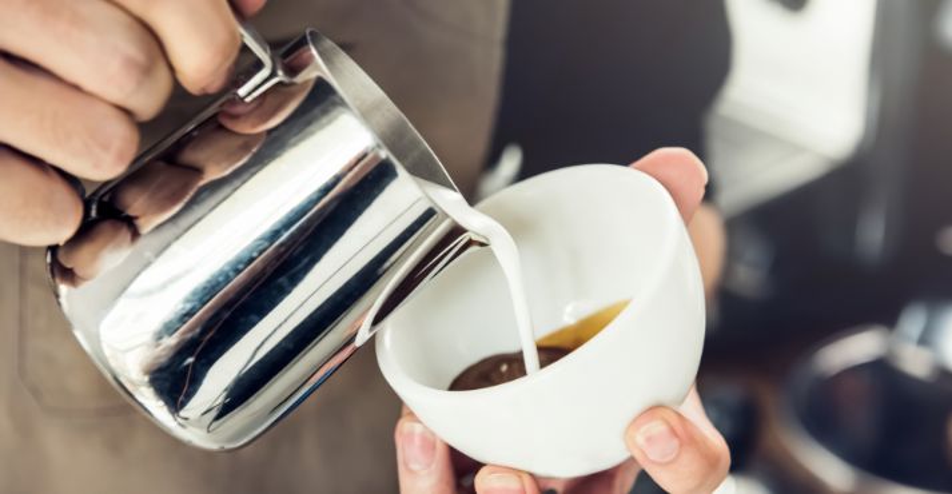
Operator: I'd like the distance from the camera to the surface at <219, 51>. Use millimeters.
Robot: approx. 383 millimeters
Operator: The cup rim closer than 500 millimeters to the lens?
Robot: yes
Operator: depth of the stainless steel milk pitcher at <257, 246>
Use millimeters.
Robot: approx. 396 millimeters
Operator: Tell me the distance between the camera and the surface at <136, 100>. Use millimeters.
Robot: approx. 379 millimeters
